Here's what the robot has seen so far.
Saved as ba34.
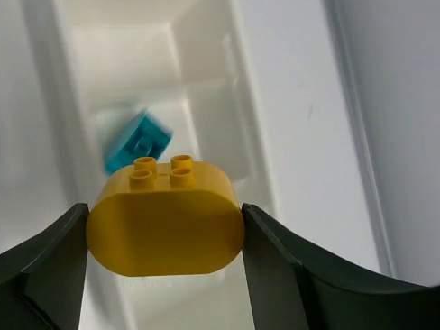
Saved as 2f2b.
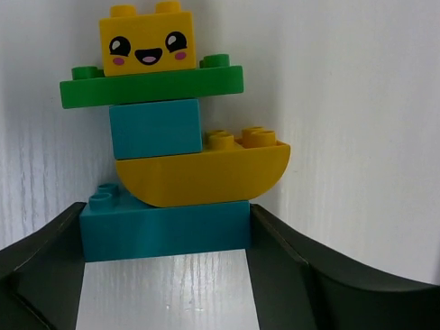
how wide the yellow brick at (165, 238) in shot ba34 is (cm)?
The yellow brick at (165, 238) in shot ba34 measures 5.7 cm across.

